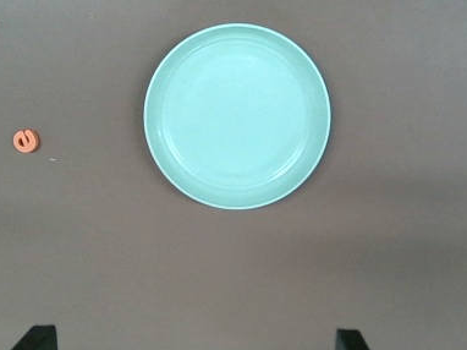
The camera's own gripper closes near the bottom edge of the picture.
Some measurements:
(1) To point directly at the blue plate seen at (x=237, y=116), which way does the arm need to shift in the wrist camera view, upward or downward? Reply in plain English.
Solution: To point straight at the blue plate seen at (x=237, y=116), the robot's hand shifts in its camera picture up.
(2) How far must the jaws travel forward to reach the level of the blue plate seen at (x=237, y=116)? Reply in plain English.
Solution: Moving straight along its axis, the tool tip reaches the level of the blue plate seen at (x=237, y=116) after 14.5 inches.
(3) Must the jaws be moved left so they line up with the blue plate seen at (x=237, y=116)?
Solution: no
